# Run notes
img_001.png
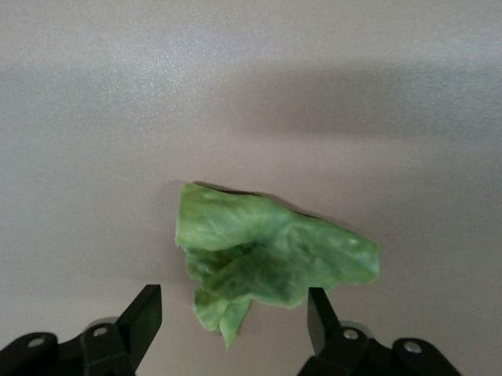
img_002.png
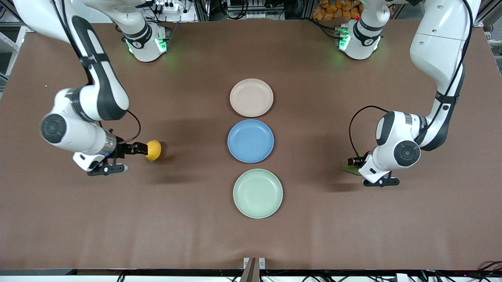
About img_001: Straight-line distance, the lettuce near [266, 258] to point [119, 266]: 0.09 m.
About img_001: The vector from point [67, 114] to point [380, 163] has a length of 0.17 m.
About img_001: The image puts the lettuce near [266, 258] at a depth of 0.17 m.
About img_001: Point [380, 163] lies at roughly 0.16 m from the camera.
